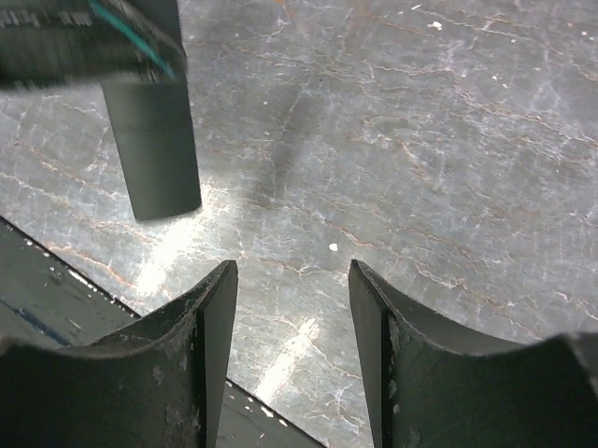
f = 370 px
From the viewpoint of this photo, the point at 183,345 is 8cm away.
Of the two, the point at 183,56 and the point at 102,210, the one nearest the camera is the point at 183,56.
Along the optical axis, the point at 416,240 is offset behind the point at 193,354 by 22cm.
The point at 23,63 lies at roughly 14cm from the camera.
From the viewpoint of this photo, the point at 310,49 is 31cm away.
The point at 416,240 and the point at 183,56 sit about 23cm from each other.
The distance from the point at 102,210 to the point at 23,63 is 21cm.
